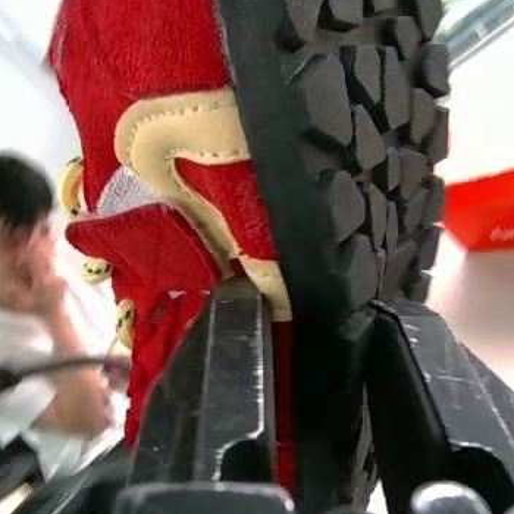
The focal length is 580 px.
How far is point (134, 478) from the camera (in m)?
0.061
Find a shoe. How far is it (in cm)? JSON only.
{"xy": [253, 71], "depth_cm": 7.6}
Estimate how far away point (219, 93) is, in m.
0.082
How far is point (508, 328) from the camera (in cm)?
44.7
